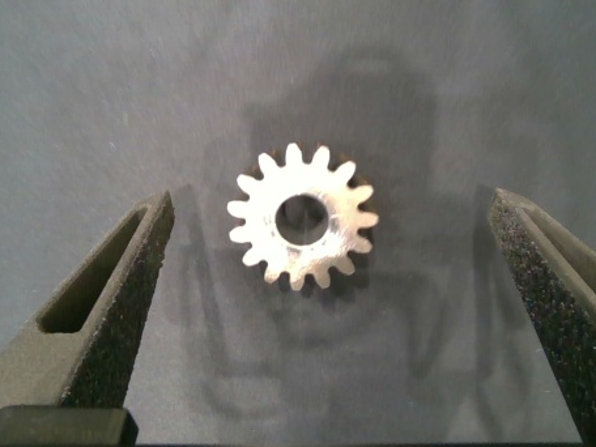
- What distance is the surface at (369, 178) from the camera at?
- approx. 0.140 metres
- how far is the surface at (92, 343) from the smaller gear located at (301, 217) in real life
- approx. 0.078 metres
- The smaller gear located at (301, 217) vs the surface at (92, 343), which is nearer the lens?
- the surface at (92, 343)
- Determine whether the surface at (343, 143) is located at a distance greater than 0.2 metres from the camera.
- no
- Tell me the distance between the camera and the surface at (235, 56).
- approx. 0.133 metres
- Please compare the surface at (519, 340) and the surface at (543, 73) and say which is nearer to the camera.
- the surface at (543, 73)
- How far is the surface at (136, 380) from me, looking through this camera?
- approx. 0.161 metres
